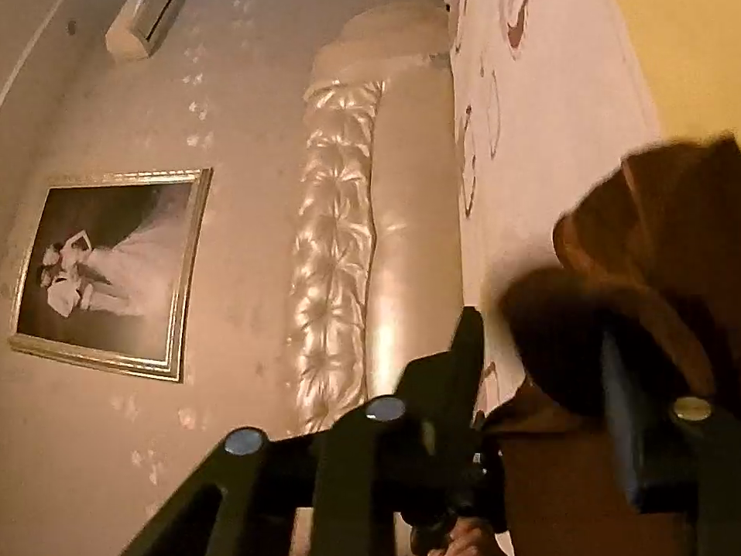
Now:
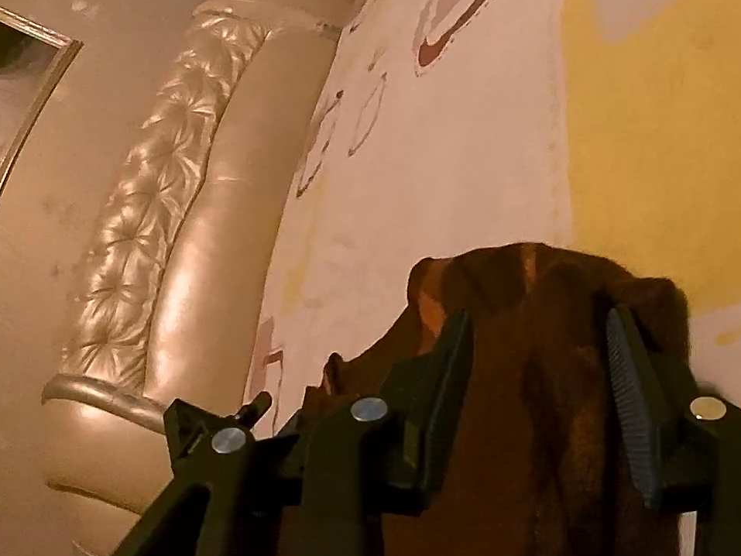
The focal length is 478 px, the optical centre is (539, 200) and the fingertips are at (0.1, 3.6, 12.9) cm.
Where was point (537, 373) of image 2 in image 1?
[658, 281]
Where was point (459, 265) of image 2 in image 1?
[583, 208]
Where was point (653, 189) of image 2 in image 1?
[706, 51]
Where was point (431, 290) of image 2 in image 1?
[572, 241]
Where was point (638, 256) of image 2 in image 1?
[713, 124]
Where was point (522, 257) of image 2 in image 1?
[624, 175]
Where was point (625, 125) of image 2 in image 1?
[667, 7]
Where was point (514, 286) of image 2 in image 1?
[626, 203]
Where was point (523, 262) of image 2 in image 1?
[625, 179]
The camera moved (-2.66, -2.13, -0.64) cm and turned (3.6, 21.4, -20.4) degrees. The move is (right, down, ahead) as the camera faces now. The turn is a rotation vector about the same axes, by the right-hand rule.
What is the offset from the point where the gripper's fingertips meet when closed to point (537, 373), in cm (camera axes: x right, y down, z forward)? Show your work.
Same point in image 1: (658, 281)
Lens distortion: small
Corrected for the turn = (658, 281) rotated by (-3.6, -21.4, 20.4) degrees = (440, 316)
Disparity in x = 440 - 537 = -97 px
Pixels from centre = 440 - 539 = -99 px
Depth = (focal length * move right - pixels from centre * move ahead) / disparity = (478 * (-2.66) - (-99) * (-0.64)) / (-97) = (-1271.48 - 63.36) / (-97) = -1334.84 / (-97) = 13.8 cm
Right of the camera ~ -0.1 cm
Down from the camera ~ 5.2 cm
From the fingertips = (right, down, depth) - fingertips = (-0.1, 5.2, 13.8) - (0.1, 3.6, 12.9) = (-0.2, 1.6, 0.9) cm
Between the fingers? maybe
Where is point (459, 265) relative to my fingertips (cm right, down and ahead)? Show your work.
Same point in image 1: (583, 208)
Lens distortion: small
Corrected for the turn = (583, 208) rotated by (-3.6, -21.4, 20.4) degrees = (393, 221)
Disparity in x = 393 - 459 = -66 px
Pixels from centre = 393 - 539 = -146 px
Depth = (focal length * move right - pixels from centre * move ahead) / disparity = (478 * (-2.66) - (-146) * (-0.64)) / (-66) = (-1271.48 - 93.44) / (-66) = -1364.92 / (-66) = 20.7 cm
Right of the camera = (x - centre x) * depth / focal length = (459 - 539) * 20.7 / 478 = -3.5 cm
Down from the camera = (y - centre y) * depth / focal length = (265 - 200) * 20.7 / 478 = 2.8 cm
From the fingertips = (right, down, depth) - fingertips = (-3.5, 2.8, 20.7) - (0.1, 3.6, 12.9) = (-3.6, -0.8, 7.8) cm
Between the fingers? no
